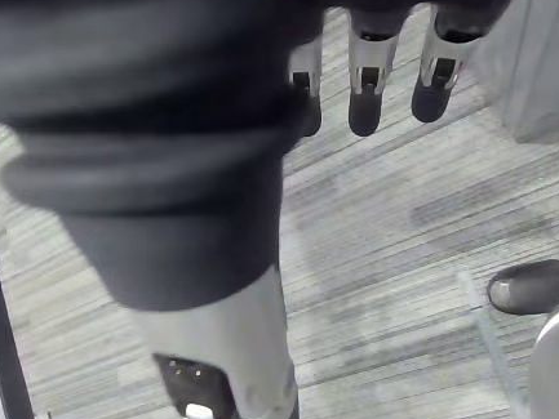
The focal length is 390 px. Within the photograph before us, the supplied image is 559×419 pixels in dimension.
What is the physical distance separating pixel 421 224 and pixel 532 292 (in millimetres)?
178

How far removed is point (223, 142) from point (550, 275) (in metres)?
0.58

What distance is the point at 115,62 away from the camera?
39 mm

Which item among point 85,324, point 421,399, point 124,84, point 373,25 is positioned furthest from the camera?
point 85,324

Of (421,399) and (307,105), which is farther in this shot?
(421,399)

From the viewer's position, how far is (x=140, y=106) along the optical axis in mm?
41

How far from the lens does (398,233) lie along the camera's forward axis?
609 millimetres

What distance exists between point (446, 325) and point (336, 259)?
20.0 cm

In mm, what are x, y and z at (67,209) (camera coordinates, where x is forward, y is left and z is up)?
(46, 24, 0)

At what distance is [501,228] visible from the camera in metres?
0.55

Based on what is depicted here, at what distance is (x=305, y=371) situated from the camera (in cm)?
66.2

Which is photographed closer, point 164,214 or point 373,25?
point 164,214

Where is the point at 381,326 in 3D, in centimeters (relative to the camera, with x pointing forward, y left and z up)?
(60.9, -16.5, -18.9)

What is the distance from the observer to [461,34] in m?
0.11

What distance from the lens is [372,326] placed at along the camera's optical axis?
0.62 metres

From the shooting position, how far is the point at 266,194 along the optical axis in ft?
0.17

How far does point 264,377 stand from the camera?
64 mm

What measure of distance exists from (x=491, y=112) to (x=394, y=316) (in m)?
0.35

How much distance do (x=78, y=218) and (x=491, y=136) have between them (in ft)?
2.06

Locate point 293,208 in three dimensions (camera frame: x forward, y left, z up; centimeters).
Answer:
(69.4, -2.7, 0.3)

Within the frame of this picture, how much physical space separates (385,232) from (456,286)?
136 mm

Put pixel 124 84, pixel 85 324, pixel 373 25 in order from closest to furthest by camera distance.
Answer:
pixel 124 84, pixel 373 25, pixel 85 324

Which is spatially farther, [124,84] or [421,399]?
[421,399]
